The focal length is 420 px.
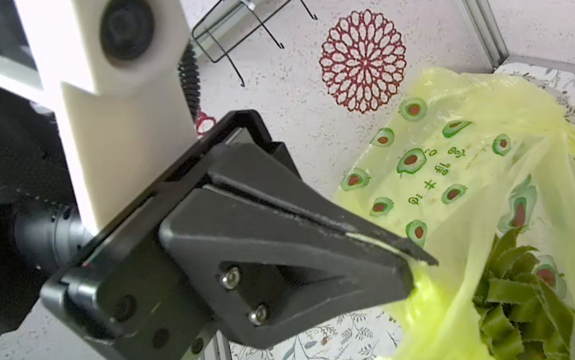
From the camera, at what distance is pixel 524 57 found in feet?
2.35

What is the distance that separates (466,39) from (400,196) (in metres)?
0.34

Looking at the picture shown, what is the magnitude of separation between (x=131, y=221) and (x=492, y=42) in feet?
2.67

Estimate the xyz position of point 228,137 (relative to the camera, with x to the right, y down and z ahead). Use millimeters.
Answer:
(-23, -17, 191)

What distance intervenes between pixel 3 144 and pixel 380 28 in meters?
0.65

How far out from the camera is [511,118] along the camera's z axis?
0.61 m

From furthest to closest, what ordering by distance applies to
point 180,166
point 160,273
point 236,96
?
point 236,96
point 180,166
point 160,273

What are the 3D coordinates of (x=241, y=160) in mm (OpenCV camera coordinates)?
(-15, -7, 165)

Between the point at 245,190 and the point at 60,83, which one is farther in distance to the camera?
the point at 245,190

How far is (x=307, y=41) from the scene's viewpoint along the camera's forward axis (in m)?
0.71

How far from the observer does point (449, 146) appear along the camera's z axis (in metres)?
0.68

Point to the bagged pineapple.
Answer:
(522,318)

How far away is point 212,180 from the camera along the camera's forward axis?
164mm

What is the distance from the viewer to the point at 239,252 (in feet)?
0.47

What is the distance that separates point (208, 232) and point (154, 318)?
3.6 cm

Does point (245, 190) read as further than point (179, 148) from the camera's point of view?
No

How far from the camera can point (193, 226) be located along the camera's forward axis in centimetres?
14.8

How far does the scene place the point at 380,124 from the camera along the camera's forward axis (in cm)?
79.2
